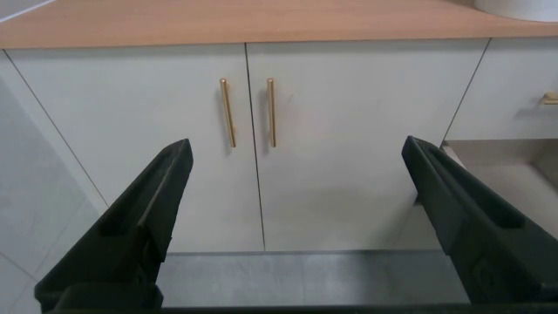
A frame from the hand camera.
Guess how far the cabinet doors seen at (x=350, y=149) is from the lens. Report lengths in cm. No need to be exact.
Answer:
63
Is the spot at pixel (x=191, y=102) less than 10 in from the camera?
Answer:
No
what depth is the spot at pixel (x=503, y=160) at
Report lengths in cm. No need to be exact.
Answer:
79
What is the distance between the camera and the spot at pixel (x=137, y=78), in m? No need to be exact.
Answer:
0.51
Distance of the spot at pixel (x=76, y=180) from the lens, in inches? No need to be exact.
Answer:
25
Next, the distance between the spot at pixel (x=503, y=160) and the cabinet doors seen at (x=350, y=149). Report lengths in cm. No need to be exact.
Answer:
49
